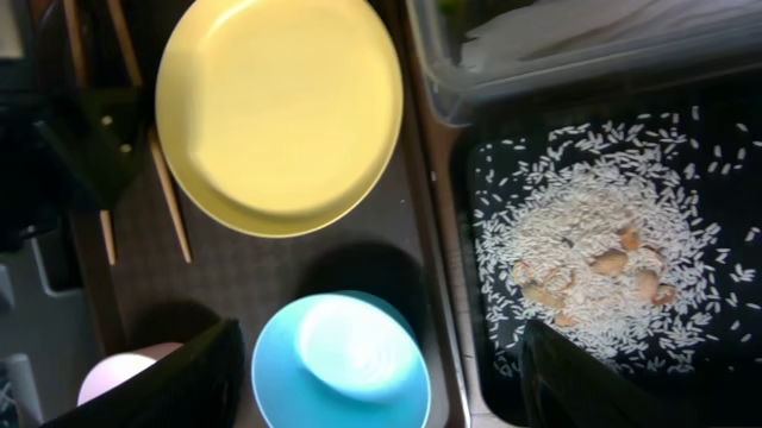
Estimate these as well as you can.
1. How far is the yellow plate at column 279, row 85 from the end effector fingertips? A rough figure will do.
About 0.24 metres.
